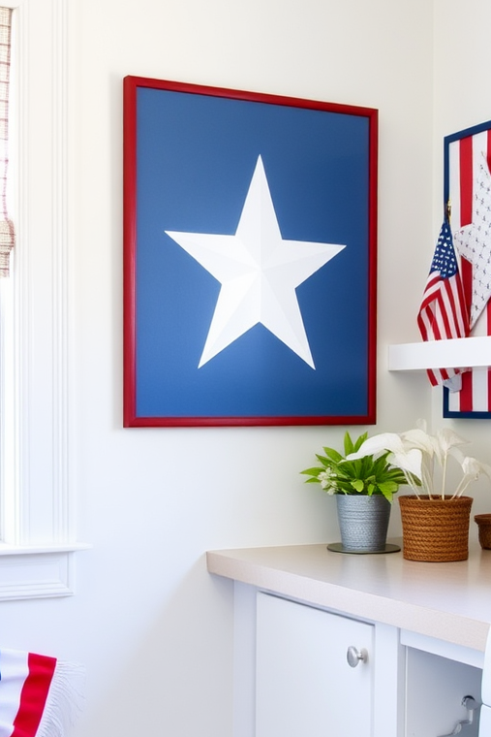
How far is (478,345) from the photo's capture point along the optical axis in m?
2.68

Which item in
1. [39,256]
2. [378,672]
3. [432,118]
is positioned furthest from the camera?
[432,118]

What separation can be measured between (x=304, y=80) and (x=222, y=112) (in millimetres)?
258

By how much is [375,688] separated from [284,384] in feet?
2.89

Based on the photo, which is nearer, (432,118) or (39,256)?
(39,256)

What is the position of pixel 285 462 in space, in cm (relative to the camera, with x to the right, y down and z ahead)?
(10, 23, 289)

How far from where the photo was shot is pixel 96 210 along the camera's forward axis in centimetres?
269

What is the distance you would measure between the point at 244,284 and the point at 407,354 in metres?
0.45

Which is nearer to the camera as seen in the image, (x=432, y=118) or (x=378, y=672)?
(x=378, y=672)

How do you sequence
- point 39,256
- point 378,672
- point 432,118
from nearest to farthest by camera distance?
point 378,672 < point 39,256 < point 432,118

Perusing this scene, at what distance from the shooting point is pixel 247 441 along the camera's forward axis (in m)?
2.84

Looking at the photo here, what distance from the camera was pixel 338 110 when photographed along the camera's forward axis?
9.71 ft

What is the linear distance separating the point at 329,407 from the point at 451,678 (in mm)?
897

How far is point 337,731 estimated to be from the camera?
234 cm

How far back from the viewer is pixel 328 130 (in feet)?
9.69

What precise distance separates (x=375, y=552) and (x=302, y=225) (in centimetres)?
80

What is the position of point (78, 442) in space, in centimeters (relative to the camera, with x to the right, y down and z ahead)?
(-37, 16, 265)

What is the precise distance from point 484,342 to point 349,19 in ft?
3.00

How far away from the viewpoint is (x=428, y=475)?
290 cm

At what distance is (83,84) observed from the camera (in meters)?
2.69

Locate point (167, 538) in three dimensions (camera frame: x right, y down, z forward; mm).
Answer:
(-180, 391, 2735)

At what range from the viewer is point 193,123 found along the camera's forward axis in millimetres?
2782
